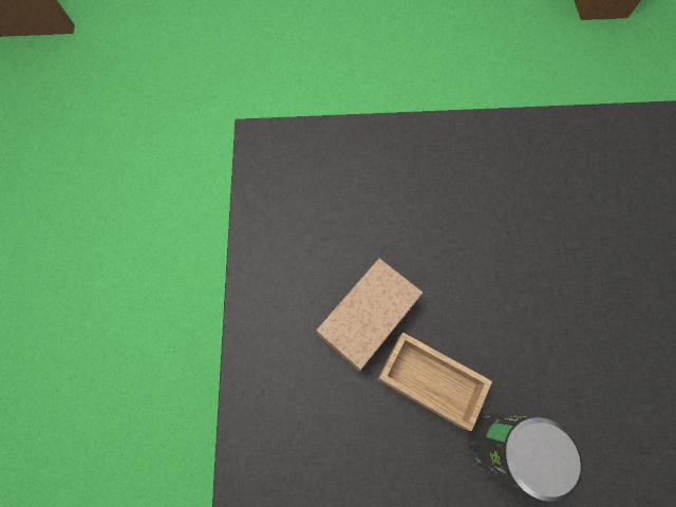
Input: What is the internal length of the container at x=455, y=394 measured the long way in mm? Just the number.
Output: 100
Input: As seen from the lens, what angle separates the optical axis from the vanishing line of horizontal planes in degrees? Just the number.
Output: 70
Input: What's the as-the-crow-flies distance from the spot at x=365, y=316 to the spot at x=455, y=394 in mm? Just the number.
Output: 143
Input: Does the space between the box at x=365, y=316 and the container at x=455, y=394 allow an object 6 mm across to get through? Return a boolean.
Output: True
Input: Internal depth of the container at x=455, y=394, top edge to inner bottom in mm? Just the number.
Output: 29
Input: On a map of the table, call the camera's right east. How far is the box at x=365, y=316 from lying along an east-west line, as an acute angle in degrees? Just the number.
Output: 49
